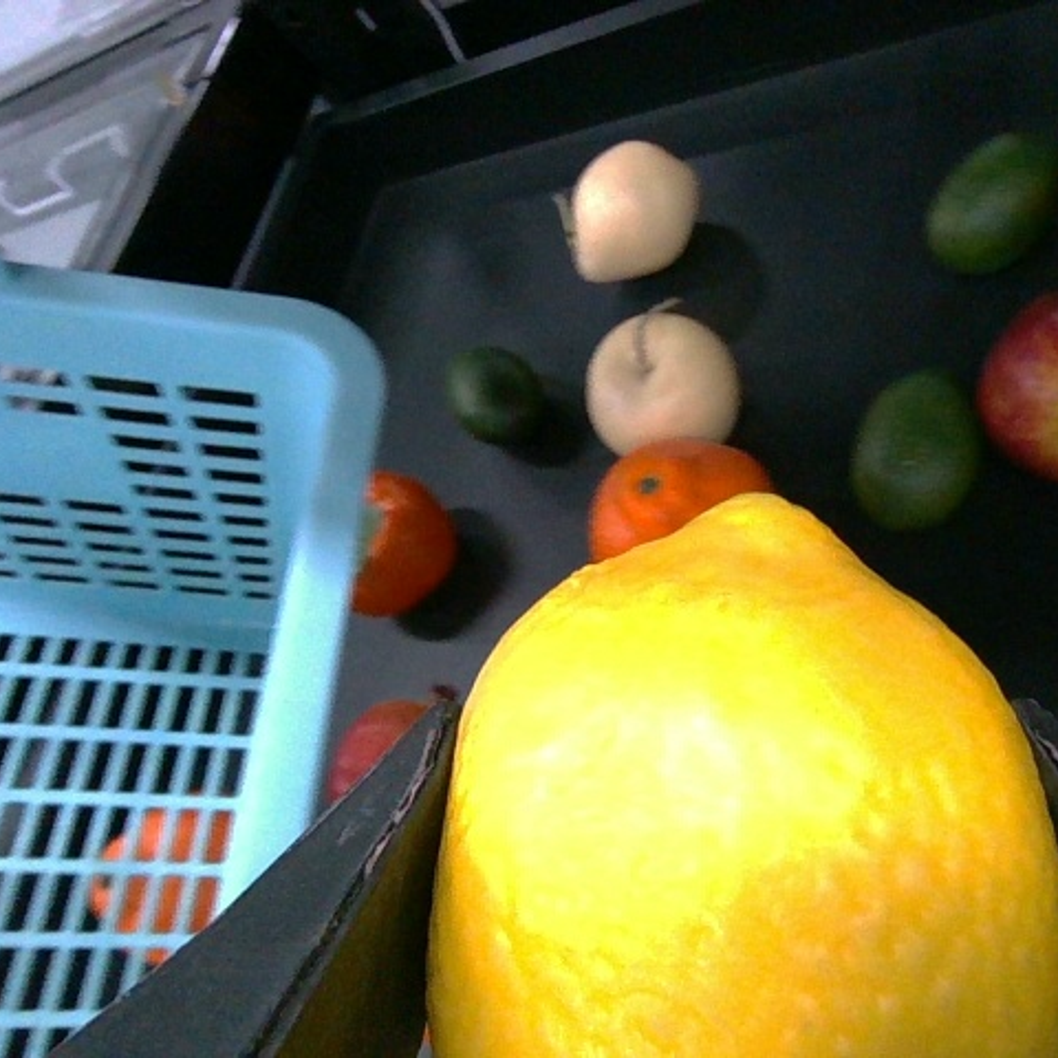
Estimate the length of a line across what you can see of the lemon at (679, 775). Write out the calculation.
True size ≈ 5.4 cm
Edge pixels: (452, 775), (1039, 775)
Apparent size = 1039 − 452 = 587 px
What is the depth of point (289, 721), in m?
0.23
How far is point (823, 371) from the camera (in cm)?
48.7
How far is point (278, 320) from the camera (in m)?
0.29
